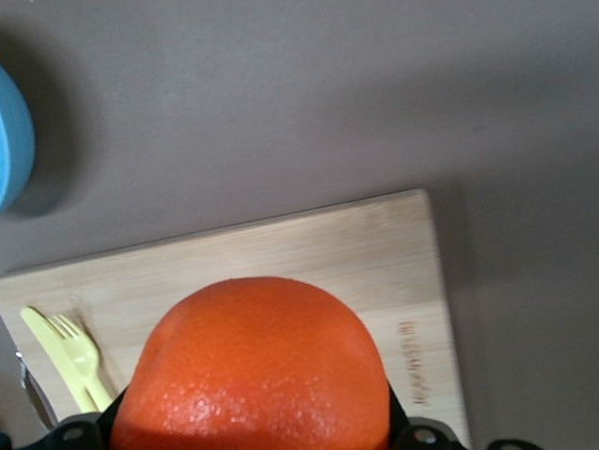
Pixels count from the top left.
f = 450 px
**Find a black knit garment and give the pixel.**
not in view

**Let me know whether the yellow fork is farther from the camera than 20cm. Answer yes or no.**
yes

